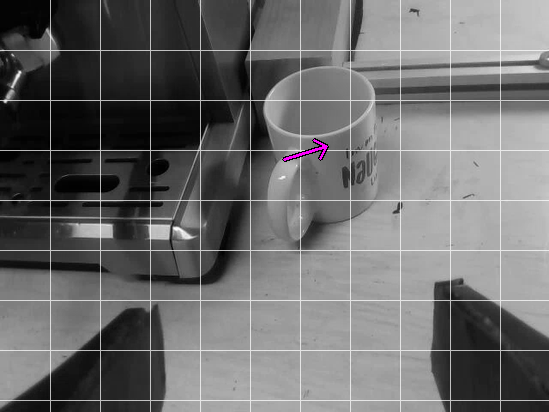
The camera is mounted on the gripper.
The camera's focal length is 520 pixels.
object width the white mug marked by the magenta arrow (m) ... 0.078
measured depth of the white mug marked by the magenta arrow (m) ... 0.362
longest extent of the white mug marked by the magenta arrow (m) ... 0.121
